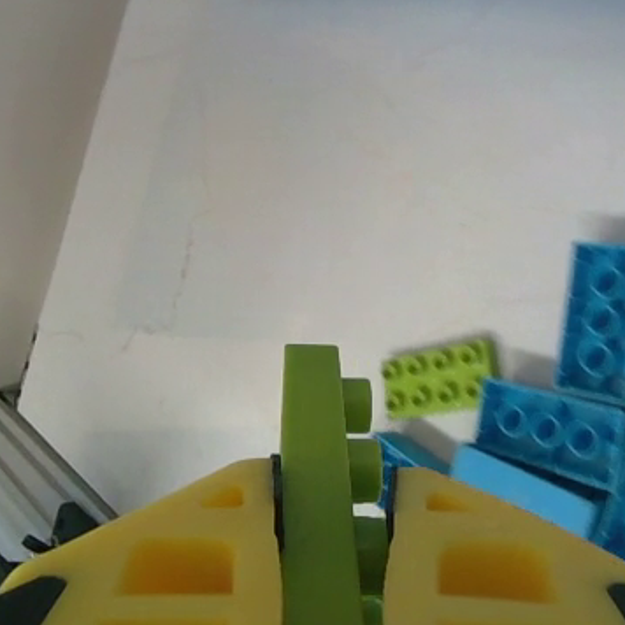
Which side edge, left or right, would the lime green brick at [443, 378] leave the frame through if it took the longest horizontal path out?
Left.
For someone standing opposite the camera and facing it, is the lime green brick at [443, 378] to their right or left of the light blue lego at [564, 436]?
Right.
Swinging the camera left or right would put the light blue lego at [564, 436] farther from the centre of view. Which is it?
Left.
